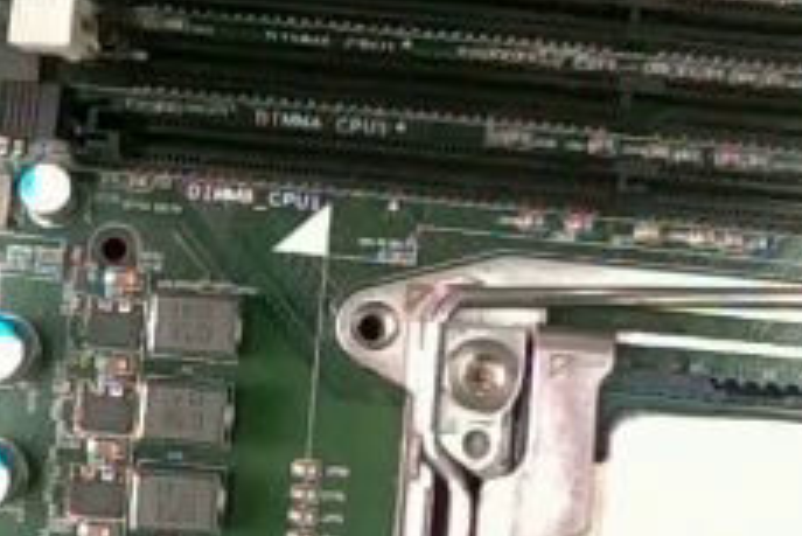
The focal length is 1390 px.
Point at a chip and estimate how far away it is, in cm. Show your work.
Pixel: (187, 324)
Endpoints: (147, 321), (241, 329)
Span in the image = √((241 - 147)² + (329 - 321)²) = 94 px
Real span ≈ 1.1 cm
Distance = focal length · real span / span in the image = 1390 · 1.1 / 94 = 16.3 cm
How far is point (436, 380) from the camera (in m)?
0.165
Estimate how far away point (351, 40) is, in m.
0.170
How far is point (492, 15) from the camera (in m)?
0.169
